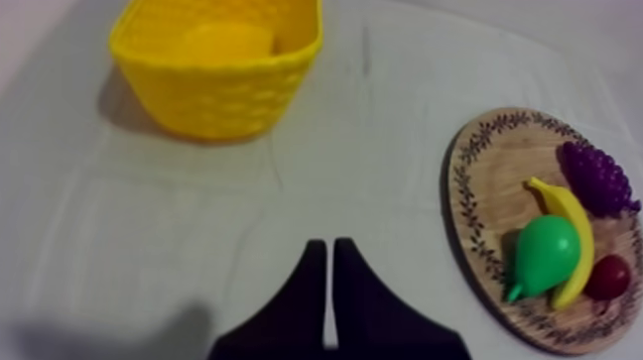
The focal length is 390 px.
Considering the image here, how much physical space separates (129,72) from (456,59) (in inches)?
17.36

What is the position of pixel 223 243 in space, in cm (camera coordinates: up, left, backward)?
(-5.4, 8.4, -32.0)

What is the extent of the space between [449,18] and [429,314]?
0.49m

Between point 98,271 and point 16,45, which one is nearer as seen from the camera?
point 98,271

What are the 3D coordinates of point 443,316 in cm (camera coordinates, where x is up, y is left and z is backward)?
(-12.2, -10.8, -31.5)

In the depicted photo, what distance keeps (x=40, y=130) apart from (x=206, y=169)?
0.22m

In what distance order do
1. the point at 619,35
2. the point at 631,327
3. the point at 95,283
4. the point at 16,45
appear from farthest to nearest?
the point at 619,35, the point at 16,45, the point at 631,327, the point at 95,283

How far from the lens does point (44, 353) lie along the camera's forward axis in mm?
231

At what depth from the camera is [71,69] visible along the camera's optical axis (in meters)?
0.41

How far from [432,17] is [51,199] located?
595 mm

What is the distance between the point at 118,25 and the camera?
0.29 meters

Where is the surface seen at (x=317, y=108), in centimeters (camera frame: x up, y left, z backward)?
(7.9, 0.5, -42.2)

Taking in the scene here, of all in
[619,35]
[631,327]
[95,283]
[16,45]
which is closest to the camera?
[95,283]

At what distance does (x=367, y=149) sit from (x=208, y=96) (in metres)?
0.18

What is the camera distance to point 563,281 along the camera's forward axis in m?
0.32

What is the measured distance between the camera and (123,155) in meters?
0.35

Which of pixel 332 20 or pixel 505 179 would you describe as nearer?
pixel 505 179

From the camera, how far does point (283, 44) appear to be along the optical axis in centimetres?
45.2

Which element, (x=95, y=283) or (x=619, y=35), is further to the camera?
(x=619, y=35)

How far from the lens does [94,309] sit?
26.4 centimetres

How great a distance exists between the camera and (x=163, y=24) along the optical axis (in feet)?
1.30

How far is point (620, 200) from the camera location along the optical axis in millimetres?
372

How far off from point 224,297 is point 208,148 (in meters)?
0.15
